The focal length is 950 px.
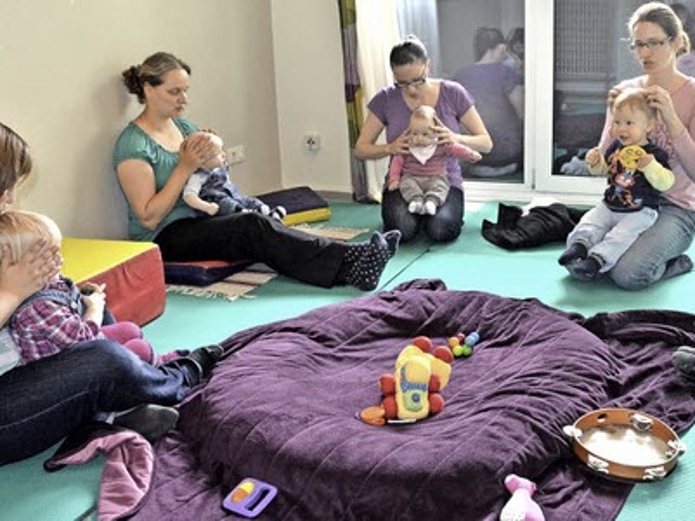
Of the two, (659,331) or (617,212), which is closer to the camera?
(659,331)

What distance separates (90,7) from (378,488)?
100 inches

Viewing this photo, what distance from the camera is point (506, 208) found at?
13.6 feet

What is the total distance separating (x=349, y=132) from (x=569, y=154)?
3.68 ft

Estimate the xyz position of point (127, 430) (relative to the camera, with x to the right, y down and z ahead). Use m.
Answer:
(-0.54, 0.42, 2.38)

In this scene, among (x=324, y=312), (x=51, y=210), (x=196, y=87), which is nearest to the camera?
(x=324, y=312)

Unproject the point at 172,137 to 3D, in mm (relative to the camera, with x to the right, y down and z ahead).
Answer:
(-691, -488, 3827)

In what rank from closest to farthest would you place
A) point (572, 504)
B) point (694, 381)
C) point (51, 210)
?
point (572, 504), point (694, 381), point (51, 210)

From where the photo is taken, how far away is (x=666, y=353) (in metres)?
2.67

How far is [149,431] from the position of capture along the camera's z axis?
2393 millimetres

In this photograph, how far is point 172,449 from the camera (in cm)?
236

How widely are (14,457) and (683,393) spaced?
1.68 m

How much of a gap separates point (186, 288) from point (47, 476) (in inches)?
57.0

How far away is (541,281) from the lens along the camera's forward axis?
3.49 metres

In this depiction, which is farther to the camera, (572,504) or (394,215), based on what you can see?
(394,215)

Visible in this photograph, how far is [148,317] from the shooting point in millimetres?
3304

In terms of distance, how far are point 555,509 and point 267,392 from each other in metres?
0.79

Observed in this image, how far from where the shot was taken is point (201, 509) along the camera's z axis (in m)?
2.07

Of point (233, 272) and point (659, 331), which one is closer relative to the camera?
point (659, 331)

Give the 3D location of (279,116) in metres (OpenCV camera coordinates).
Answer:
(-0.36, -0.77, 5.10)

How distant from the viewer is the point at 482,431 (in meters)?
2.11

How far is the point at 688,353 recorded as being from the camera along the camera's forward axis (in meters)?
2.53

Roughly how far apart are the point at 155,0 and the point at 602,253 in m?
2.17
